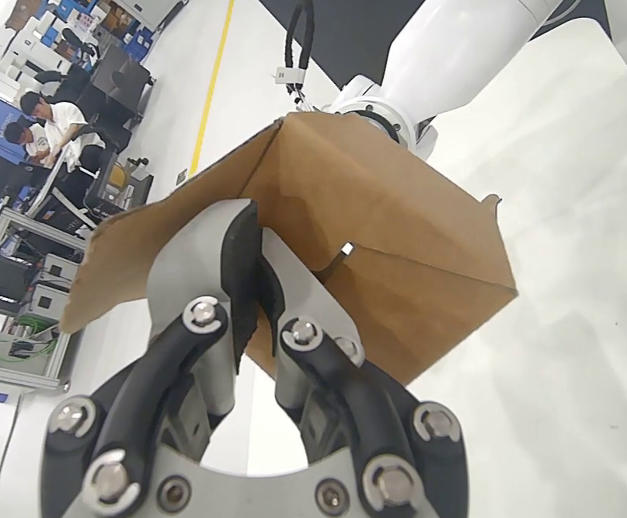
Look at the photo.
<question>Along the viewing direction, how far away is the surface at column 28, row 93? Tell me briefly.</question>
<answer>Close to 2807mm.</answer>
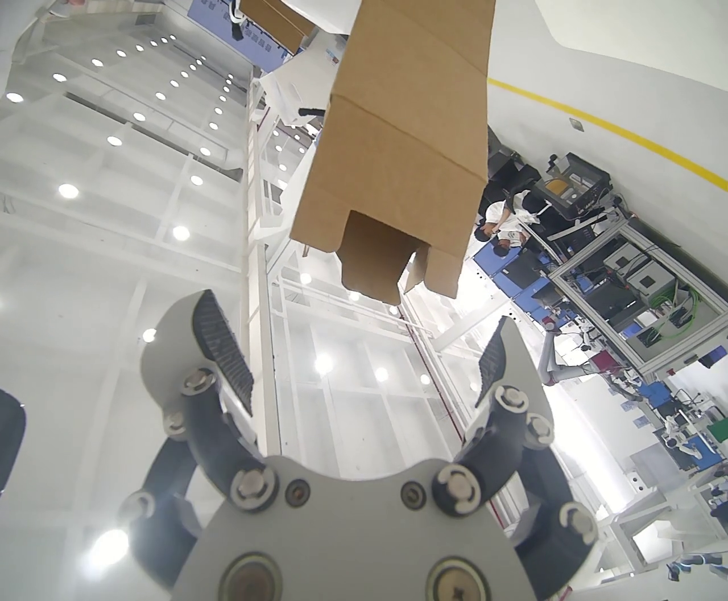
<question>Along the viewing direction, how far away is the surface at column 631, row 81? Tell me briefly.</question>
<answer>Close to 1190mm.</answer>
